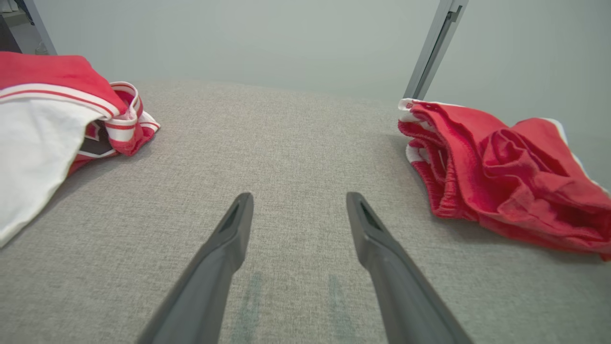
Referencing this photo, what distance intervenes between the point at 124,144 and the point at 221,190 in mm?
91

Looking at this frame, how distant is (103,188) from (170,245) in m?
0.085

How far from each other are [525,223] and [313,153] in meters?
0.174

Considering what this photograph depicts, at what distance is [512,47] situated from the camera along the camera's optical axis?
57.8 centimetres

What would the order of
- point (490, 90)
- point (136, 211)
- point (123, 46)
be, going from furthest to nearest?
point (490, 90), point (123, 46), point (136, 211)

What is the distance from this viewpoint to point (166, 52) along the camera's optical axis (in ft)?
1.956

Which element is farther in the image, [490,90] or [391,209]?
[490,90]

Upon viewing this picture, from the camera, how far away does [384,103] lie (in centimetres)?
37.5

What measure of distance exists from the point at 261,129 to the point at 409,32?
0.534 m

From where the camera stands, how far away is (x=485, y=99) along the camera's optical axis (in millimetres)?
677

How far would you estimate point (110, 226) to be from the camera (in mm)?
157

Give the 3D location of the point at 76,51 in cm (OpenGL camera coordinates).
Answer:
(-61.5, 34.8, -58.3)

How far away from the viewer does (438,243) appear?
173 millimetres

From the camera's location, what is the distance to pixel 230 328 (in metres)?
0.124

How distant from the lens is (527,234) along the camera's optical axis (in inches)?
6.70

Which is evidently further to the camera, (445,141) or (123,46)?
(123,46)

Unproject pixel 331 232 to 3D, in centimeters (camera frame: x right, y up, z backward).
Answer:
(1.8, -3.7, -17.0)

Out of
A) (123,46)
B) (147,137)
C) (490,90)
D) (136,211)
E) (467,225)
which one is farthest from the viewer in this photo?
(490,90)

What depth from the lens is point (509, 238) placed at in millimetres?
178

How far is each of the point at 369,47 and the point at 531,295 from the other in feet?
2.006

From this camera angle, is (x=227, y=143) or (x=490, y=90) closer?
(x=227, y=143)

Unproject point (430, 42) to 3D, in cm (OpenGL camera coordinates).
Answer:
(31.6, 35.7, -58.3)

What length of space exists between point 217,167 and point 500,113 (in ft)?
2.822
